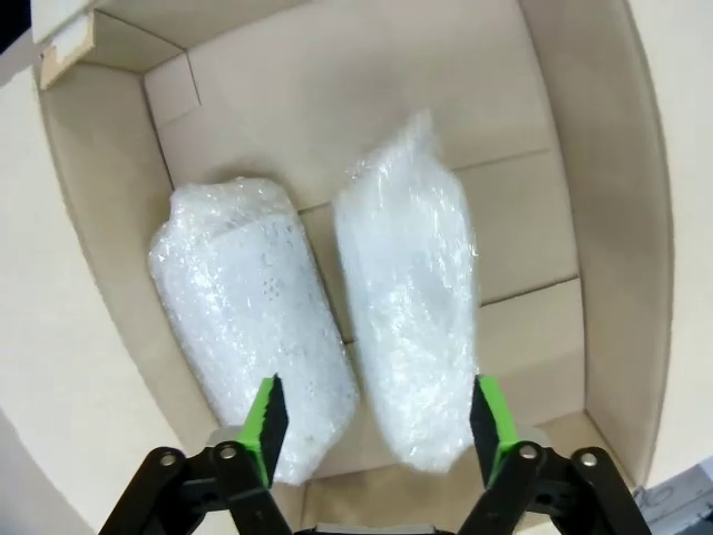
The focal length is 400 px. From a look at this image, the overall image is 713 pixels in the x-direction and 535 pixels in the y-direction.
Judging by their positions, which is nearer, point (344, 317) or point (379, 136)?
point (379, 136)

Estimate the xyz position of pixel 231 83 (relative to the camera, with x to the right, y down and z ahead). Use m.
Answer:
(-0.076, -0.118, 0.219)

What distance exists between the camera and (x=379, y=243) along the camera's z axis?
0.566 ft

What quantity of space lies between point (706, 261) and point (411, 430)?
175mm

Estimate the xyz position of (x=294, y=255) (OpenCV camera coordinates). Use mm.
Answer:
(-33, -11, 215)

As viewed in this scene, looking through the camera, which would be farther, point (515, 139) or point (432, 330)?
point (515, 139)

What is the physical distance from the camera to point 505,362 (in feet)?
0.91

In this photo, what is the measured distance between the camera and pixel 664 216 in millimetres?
144

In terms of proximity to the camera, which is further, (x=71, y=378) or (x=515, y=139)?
(x=515, y=139)

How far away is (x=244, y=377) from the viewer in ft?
0.62

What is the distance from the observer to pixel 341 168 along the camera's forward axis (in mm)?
236

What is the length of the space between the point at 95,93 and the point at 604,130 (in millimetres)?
267

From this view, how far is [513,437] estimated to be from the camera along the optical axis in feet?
0.34

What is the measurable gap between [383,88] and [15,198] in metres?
0.21

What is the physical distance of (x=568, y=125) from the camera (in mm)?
206

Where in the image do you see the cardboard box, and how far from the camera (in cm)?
[99, 279], 15.7 cm

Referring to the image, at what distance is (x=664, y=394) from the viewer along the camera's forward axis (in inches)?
6.67

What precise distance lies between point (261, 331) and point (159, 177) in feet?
0.40
